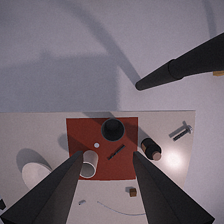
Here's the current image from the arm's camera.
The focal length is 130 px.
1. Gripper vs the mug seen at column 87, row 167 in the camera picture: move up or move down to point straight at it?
Down.
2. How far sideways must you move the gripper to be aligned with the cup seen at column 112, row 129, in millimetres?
16 mm to the right.
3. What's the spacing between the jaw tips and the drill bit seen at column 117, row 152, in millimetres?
~393 mm.
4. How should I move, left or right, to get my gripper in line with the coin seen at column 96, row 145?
Left.
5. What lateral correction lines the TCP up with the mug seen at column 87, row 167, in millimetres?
84 mm to the left.
